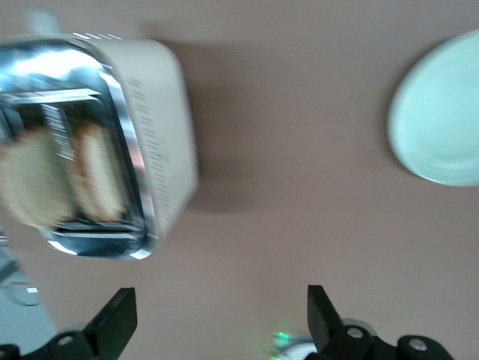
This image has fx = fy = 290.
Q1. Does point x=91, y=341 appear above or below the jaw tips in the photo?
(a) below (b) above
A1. a

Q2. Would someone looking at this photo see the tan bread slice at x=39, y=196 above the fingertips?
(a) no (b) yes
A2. b

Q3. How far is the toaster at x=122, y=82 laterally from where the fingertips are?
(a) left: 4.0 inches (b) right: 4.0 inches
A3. a

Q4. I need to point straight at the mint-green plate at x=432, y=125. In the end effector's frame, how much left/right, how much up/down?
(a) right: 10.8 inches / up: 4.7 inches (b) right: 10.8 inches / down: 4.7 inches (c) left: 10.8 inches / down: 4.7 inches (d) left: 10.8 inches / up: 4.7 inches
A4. a

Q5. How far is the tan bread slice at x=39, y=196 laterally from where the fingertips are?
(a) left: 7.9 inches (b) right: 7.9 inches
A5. a

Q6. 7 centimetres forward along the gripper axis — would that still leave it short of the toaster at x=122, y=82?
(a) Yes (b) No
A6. a

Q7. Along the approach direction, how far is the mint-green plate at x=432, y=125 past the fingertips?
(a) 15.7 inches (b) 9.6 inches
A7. b

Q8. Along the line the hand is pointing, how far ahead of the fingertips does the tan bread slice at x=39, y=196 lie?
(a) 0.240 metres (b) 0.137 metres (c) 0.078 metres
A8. b

